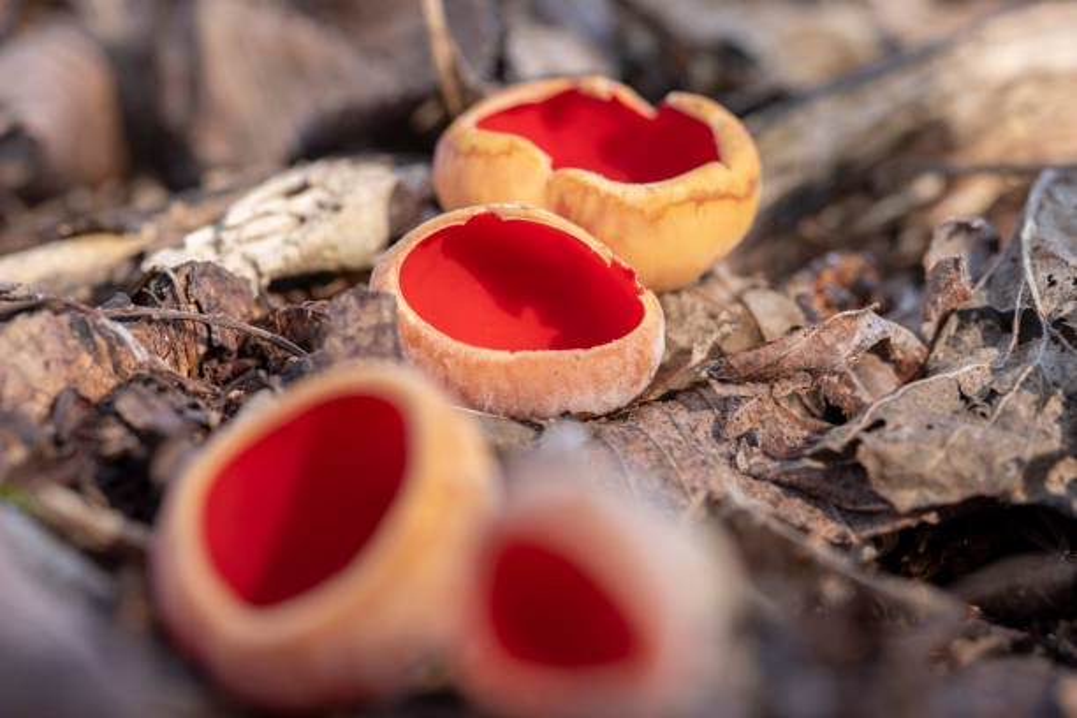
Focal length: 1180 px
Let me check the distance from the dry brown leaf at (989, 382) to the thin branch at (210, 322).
about 84 mm

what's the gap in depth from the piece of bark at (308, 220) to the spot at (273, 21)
about 55 mm

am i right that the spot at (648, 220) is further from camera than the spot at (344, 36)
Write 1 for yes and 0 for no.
0

